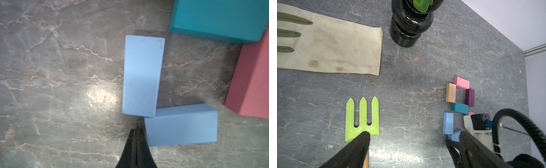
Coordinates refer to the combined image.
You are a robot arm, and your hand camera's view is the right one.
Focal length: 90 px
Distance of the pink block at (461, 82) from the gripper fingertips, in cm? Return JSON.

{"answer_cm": 31.0}

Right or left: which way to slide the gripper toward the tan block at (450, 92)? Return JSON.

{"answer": "right"}

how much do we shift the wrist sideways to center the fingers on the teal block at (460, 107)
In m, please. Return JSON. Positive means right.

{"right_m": 0.164}

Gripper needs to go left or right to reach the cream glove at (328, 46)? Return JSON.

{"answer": "left"}

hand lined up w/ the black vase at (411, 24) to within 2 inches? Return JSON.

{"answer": false}

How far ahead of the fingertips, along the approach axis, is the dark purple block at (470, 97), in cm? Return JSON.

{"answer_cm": 22.3}

